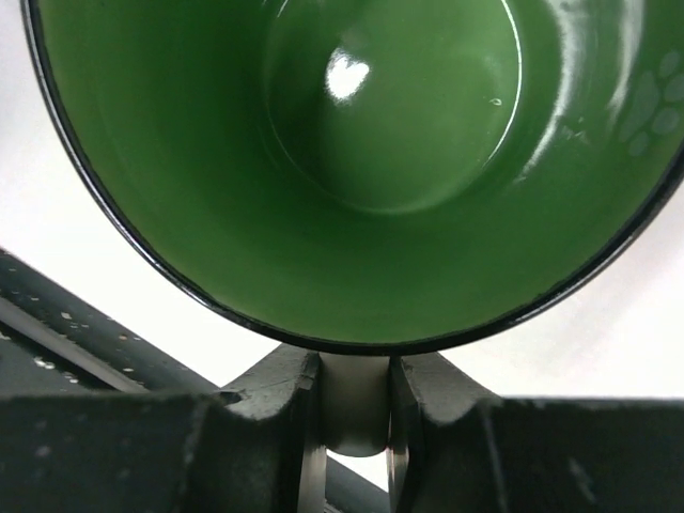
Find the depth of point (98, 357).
The camera sees point (98, 357) at a depth of 0.237m.
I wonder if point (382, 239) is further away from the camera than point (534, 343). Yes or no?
No
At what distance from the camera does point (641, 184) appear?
Point (641, 184) lies at roughly 0.071m from the camera.
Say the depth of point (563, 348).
The estimated depth of point (563, 348) from the camera is 0.191m.
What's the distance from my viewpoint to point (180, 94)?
Along the camera's viewing axis, point (180, 94) is 0.104m out.
